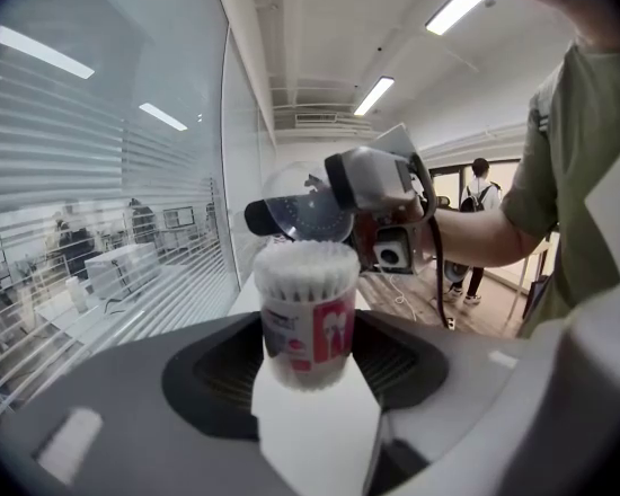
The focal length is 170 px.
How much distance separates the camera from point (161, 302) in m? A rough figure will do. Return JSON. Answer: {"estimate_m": 0.3}
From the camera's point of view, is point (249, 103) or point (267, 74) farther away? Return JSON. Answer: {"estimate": "point (267, 74)"}
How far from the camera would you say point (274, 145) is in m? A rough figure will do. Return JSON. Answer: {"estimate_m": 3.2}
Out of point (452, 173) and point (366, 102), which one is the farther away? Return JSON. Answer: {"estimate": "point (452, 173)"}
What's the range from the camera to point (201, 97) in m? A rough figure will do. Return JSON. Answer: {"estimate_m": 0.4}
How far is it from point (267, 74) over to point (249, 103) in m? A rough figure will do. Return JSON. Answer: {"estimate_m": 1.8}
